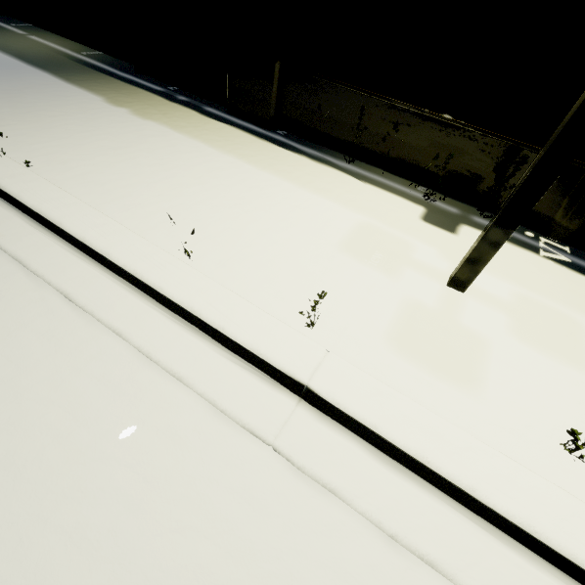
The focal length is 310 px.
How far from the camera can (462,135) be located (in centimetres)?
420

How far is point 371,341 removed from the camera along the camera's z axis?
2570mm

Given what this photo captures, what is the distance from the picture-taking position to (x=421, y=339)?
2.68 m

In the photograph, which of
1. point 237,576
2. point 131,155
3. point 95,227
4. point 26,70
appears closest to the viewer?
point 237,576

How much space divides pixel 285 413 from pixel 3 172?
12.4ft

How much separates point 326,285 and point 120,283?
1.85 m

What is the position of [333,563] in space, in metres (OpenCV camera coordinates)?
(0.23, 1.53, 1.79)

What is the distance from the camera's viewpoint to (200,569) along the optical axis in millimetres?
1673

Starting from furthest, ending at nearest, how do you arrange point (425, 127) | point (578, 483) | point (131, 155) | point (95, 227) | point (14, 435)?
point (425, 127), point (131, 155), point (95, 227), point (578, 483), point (14, 435)

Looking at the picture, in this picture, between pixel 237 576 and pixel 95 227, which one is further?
pixel 95 227

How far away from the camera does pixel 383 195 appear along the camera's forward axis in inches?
173

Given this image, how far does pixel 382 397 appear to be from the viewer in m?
2.22

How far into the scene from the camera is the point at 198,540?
1.75 metres

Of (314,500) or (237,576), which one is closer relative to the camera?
(237,576)

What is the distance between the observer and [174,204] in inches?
134

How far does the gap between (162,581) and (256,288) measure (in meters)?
1.93

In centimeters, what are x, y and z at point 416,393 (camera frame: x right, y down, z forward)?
(91, 74, 231)

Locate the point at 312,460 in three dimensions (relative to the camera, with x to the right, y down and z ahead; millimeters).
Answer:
(131, 1094, 2064)

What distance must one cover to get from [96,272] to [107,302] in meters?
0.40

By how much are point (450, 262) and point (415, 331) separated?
1.25m

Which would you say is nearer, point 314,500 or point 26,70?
point 314,500

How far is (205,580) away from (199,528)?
8.9 inches

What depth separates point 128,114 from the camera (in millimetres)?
4853
